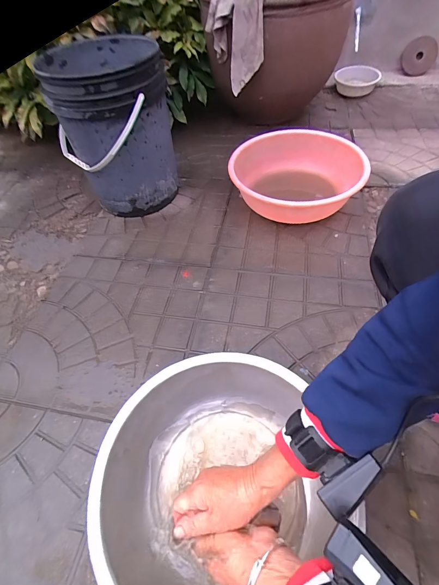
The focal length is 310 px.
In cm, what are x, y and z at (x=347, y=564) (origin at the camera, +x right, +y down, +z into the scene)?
(10.4, 22.1, 24.8)

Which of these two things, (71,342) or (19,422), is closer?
(19,422)

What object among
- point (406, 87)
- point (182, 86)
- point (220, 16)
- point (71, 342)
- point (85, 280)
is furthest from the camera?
point (406, 87)

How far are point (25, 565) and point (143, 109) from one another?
0.880 metres

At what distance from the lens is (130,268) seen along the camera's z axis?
0.806m

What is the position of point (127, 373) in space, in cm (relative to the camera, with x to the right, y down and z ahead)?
(-18.7, 16.5, 62.1)

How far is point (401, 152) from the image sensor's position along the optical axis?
1.012 metres

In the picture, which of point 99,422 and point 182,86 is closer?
point 99,422

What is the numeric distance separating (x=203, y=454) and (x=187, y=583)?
154mm

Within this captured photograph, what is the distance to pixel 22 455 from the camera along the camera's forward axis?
0.537 meters

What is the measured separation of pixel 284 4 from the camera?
2.767ft

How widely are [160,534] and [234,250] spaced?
1.982ft

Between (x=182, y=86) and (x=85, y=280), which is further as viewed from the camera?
(x=182, y=86)

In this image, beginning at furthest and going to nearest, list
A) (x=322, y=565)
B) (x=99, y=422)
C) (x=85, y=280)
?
(x=85, y=280) > (x=99, y=422) > (x=322, y=565)

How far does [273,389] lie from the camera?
1.686 ft

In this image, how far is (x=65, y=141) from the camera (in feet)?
2.709

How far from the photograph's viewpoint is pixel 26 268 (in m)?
0.841

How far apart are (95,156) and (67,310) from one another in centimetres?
39.3

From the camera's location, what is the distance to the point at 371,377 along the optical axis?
291 millimetres

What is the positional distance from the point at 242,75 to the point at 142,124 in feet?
1.472

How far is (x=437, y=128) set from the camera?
3.649 feet

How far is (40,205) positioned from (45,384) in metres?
0.669

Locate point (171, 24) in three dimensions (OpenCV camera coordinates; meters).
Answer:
(-0.162, -0.908, 1.039)
